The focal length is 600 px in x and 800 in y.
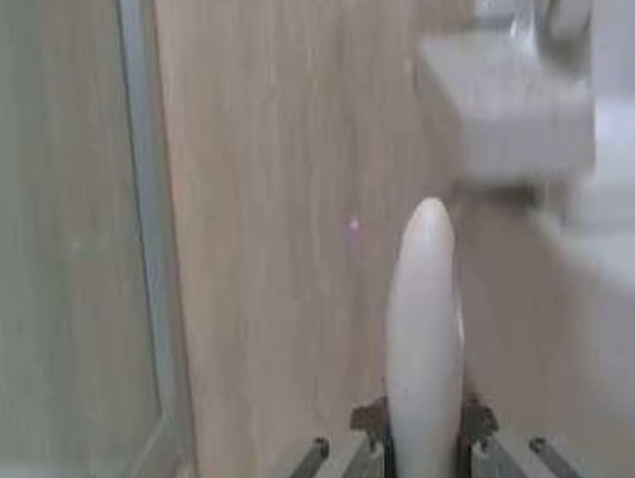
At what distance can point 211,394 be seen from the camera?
731mm

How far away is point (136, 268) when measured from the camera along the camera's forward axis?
2.424ft

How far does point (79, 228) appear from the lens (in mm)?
682

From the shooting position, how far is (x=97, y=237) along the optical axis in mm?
698

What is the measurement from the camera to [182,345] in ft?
2.408

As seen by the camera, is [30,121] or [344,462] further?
[30,121]

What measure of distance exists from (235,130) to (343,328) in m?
0.217

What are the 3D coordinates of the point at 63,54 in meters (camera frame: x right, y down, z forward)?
(-0.261, -0.144, 0.655)

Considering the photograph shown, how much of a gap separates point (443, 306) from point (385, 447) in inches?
1.36

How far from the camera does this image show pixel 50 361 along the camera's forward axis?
0.651 metres

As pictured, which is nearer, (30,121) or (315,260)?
(30,121)

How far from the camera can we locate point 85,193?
0.684 meters

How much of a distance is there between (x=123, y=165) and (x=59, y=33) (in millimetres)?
128

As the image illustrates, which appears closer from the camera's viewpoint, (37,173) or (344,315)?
(37,173)

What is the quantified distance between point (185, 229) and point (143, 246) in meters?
0.054

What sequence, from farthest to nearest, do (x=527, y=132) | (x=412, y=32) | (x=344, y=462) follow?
(x=412, y=32), (x=527, y=132), (x=344, y=462)

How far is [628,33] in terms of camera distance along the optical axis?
366 mm

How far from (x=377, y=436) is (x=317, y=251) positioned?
21.49 inches

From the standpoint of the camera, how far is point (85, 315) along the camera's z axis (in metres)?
0.690

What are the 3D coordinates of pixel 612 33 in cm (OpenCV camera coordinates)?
(18.8, -9.9, 35.9)

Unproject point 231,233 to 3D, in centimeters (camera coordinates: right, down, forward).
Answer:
(-10.0, -0.5, 72.3)

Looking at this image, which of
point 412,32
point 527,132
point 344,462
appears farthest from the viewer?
point 412,32

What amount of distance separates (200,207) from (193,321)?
0.332 feet
